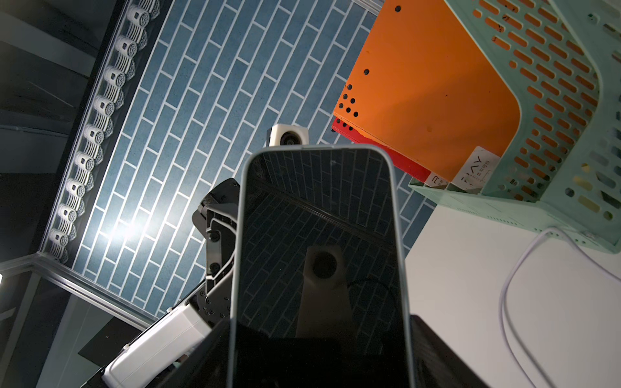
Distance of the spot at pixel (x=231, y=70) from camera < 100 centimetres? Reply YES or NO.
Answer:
YES
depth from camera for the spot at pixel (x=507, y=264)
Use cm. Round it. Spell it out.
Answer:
Twenty-nine centimetres
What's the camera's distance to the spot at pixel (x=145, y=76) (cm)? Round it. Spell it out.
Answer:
Fifty-nine centimetres
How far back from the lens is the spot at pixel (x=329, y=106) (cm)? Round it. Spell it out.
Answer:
Fifty-eight centimetres
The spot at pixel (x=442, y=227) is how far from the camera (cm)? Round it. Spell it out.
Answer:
Forty-six centimetres
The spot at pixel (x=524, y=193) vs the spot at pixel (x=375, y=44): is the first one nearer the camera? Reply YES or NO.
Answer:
YES
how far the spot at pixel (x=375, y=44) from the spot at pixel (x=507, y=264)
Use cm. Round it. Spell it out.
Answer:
Thirty-five centimetres
